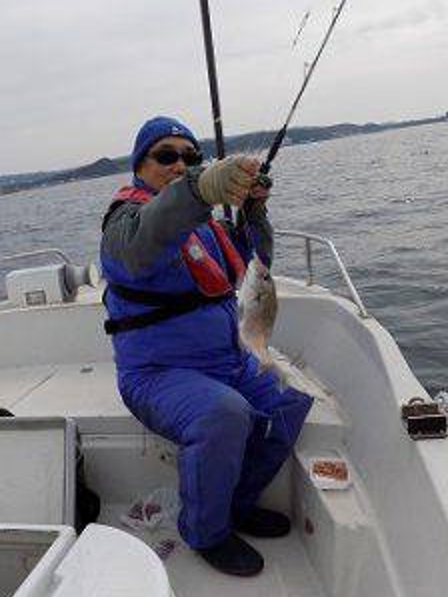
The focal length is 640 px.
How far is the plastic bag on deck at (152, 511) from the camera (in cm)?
347.0
